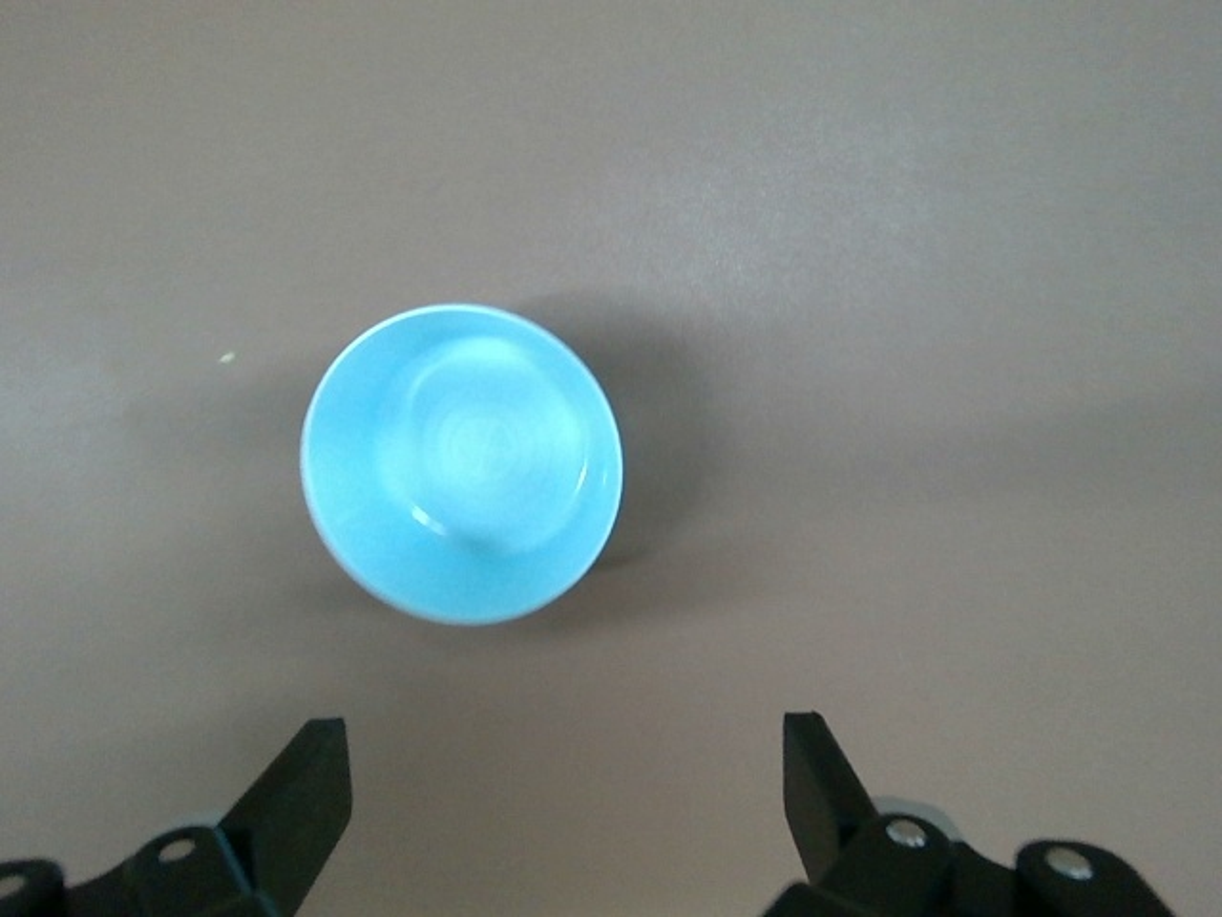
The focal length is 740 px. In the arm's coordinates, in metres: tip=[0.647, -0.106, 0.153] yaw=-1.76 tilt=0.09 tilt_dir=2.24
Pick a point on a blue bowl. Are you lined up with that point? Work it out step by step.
Blue bowl: pixel (464, 459)
Spot straight below the gripper: (602, 561)
Offset right in the image ≈ -0.061 m
Offset up in the image ≈ 0.032 m
Image right, in the arm's axes = (cos(yaw), sin(yaw)) = (cos(-1.76), sin(-1.76)) = (-0.188, -0.982)
Image up, in the arm's axes = (-sin(yaw), cos(yaw)) = (0.982, -0.188)
Move = offset right · image right + offset up · image up = -0.061 · (-0.188, -0.982) + 0.032 · (0.982, -0.188) = (0.043, 0.054) m
Target = tip + move = (0.647, -0.106) + (0.043, 0.054) = (0.690, -0.052) m
Length of the move = √(0.043² + 0.054²) = 0.069 m
Lined up (within 0.02 m)? 0.069 ≥ 0.02, so no
